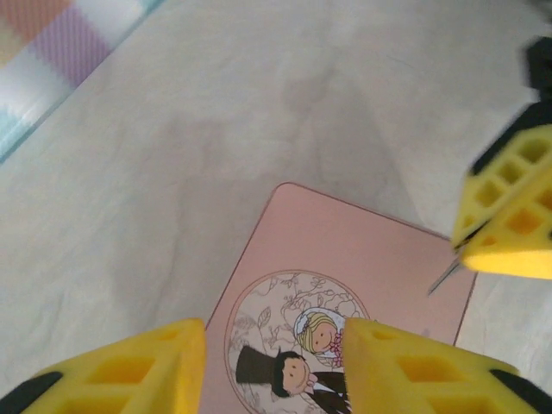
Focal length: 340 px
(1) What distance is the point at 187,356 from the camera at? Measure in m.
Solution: 0.08
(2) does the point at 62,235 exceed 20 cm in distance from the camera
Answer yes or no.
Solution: Yes
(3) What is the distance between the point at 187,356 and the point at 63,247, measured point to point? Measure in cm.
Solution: 43
